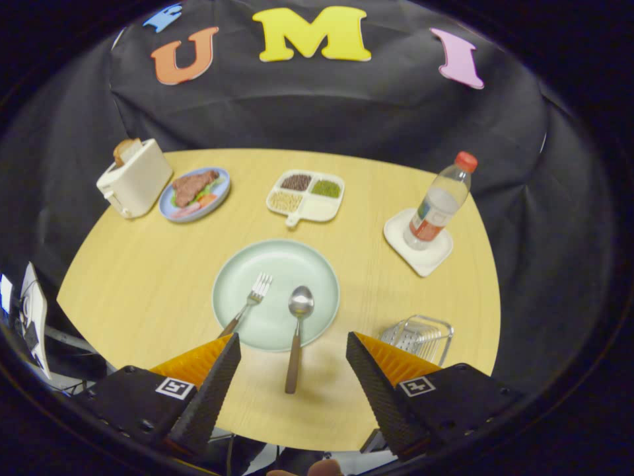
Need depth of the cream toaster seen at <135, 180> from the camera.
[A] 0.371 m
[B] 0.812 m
A
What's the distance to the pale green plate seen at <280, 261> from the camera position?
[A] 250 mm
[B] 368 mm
B
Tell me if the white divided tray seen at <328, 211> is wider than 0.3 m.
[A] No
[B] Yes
A
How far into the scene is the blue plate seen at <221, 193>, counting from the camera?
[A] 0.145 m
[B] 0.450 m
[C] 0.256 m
B
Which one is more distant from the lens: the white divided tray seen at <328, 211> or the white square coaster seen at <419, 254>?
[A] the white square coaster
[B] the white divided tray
B
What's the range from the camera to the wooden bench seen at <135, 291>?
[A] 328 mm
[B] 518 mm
A
